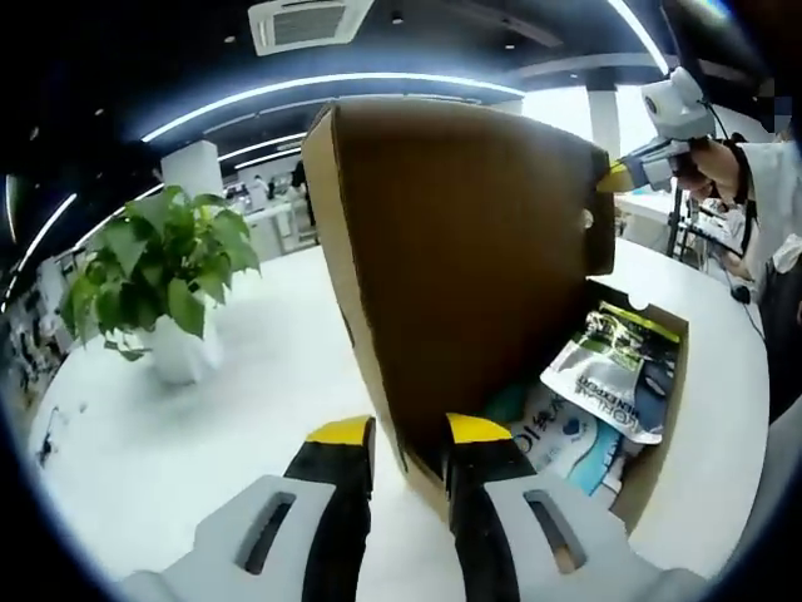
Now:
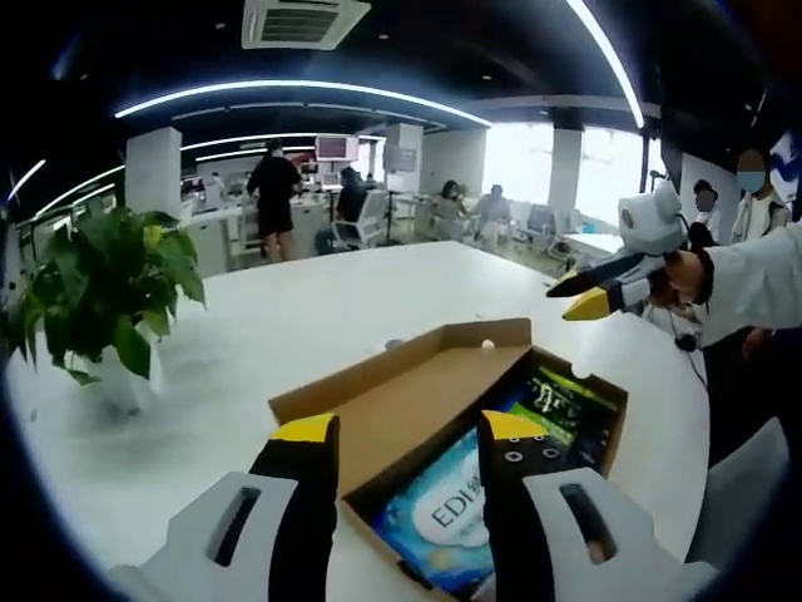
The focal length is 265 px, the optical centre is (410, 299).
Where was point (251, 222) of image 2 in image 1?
[301, 215]
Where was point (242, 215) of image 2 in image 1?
[291, 210]
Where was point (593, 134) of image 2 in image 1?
[626, 93]
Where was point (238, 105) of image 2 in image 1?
[267, 110]
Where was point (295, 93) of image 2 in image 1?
[321, 89]
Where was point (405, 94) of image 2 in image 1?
[431, 75]
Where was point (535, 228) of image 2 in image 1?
hidden
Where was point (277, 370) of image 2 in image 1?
[333, 329]
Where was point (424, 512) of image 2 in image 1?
hidden
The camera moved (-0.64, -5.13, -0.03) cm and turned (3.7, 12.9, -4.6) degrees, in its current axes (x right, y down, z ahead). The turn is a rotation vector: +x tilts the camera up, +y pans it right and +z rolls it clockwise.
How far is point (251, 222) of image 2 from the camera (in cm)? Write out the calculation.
Match in image 1: (301, 215)
Lens distortion: too large to triangulate
Depth ≈ 237.6 cm
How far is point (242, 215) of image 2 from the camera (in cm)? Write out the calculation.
Match in image 1: (291, 210)
Lens distortion: too large to triangulate
Depth ≈ 227.2 cm
